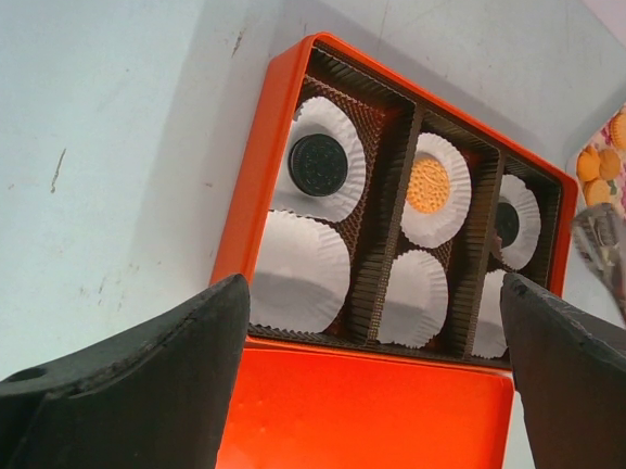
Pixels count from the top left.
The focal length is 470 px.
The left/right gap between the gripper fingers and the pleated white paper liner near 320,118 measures 41 mm to the left.
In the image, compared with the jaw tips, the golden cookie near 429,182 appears higher.
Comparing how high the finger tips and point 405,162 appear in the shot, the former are lower.
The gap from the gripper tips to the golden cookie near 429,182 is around 269 mm.
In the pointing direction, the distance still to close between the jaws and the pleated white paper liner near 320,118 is 204 mm.
